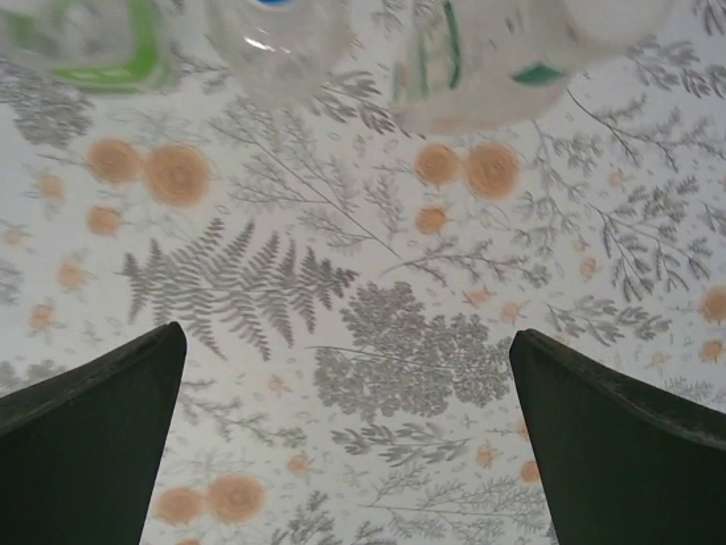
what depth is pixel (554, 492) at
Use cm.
11.9 centimeters

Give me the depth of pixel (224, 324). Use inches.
14.2 inches

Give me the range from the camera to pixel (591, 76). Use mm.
371 millimeters

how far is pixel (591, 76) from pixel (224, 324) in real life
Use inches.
12.4 inches

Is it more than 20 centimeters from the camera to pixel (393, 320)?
yes

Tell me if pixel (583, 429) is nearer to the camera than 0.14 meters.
yes

